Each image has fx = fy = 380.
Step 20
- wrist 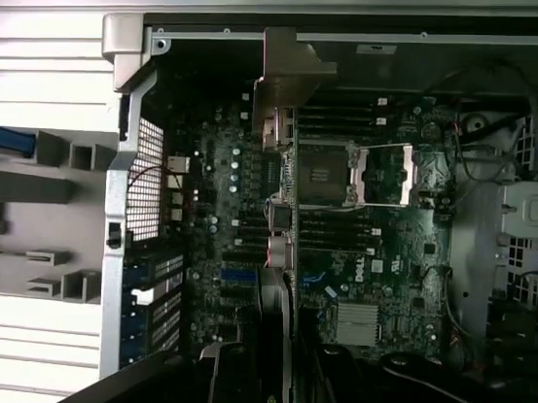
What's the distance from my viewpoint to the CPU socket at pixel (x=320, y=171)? It's roughly 16.5 in from the lens.
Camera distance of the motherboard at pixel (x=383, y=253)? It's 16.3 in away.
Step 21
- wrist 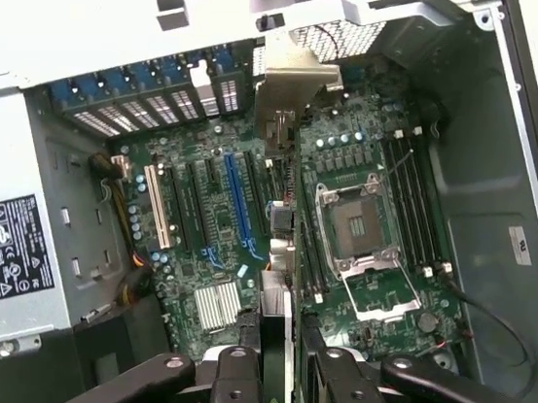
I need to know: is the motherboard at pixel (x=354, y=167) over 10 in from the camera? yep
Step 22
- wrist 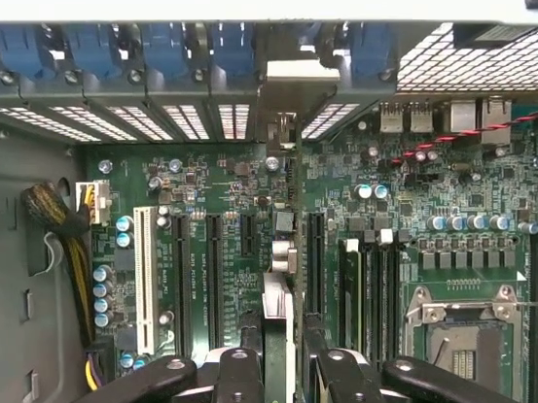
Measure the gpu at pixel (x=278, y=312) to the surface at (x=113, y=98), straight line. That's roughly 3.7 in.
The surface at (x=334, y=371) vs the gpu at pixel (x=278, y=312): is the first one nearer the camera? yep
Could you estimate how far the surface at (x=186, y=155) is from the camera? The camera is 9.1 in from the surface at (x=186, y=155).
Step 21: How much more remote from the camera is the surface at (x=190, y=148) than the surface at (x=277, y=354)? Looks like 10.5 in.
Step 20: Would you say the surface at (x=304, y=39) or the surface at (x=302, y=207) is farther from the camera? The surface at (x=302, y=207), I'd say.
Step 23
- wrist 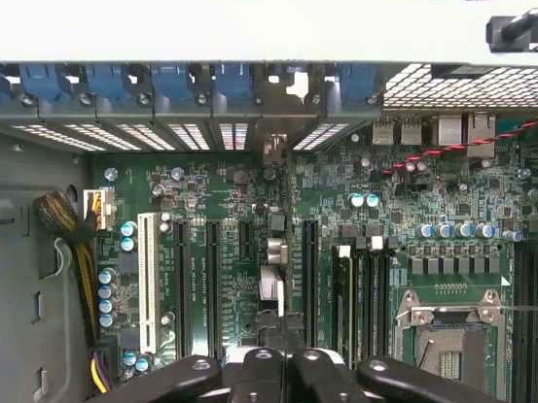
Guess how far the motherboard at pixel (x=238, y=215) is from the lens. It's roughly 9.6 in from the lens.
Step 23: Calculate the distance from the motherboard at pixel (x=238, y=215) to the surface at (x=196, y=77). They're about 4.9 in apart.
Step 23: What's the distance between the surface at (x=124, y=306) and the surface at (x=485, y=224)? About 9.5 in apart.
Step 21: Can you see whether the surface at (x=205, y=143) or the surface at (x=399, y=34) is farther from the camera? The surface at (x=205, y=143) is farther.
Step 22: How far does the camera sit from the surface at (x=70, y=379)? 8.1 in, roughly.
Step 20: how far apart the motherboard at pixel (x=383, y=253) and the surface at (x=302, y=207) It comes to 3.9 in.
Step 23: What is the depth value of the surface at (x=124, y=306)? That's 9.4 in.
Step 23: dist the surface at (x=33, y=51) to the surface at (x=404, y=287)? They're about 9.4 in apart.
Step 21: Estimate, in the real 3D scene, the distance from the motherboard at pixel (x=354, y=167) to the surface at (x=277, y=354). ~11.8 in
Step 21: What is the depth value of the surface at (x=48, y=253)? It's about 9.8 in away.
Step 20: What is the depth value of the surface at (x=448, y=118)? The surface at (x=448, y=118) sits about 16.2 in away.
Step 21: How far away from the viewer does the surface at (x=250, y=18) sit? The surface at (x=250, y=18) sits about 10.1 in away.
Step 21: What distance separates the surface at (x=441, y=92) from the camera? The camera is 14.4 in from the surface at (x=441, y=92).
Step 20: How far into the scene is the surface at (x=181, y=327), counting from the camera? Somewhere near 16.7 in.
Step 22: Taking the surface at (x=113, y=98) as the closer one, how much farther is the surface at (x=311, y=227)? About 4.2 in.
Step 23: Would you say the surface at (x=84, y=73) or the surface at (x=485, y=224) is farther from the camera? The surface at (x=485, y=224) is further.
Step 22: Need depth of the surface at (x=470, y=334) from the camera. I'd say 9.6 in.
